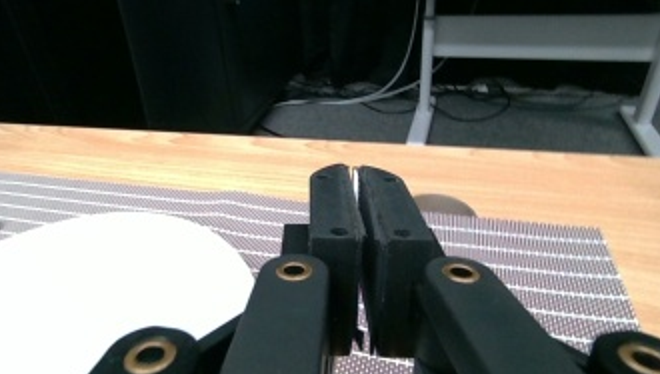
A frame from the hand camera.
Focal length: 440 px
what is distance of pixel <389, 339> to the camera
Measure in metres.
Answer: ~0.080 metres
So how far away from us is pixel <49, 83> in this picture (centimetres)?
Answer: ~122.3 centimetres
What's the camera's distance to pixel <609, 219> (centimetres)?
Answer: ~24.8 centimetres
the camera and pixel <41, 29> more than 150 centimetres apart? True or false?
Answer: False
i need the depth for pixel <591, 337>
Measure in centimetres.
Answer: ~18.8 centimetres
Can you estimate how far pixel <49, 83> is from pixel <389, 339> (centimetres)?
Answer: ~145.1 centimetres
